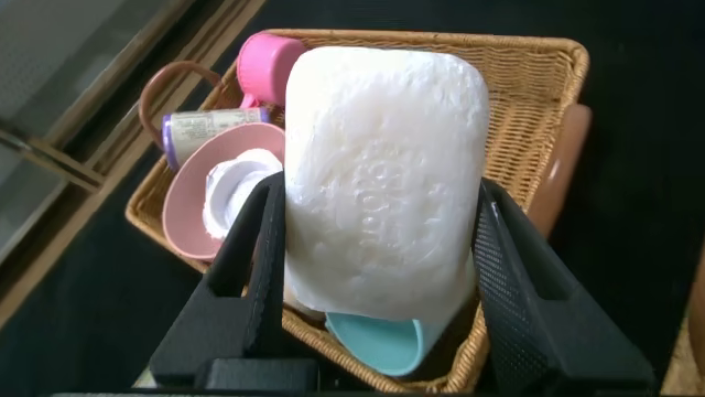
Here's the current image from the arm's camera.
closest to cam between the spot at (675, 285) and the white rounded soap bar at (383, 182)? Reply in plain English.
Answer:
For the spot at (675, 285) versus the white rounded soap bar at (383, 182), closer to the camera is the white rounded soap bar at (383, 182).
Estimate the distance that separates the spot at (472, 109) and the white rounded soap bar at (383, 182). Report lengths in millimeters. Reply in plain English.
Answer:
The 3D distance between the spot at (472, 109) and the white rounded soap bar at (383, 182) comes to 34 mm.
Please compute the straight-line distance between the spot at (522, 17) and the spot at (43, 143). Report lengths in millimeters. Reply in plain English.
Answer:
Going straight from the spot at (522, 17) to the spot at (43, 143) covers 2406 mm.
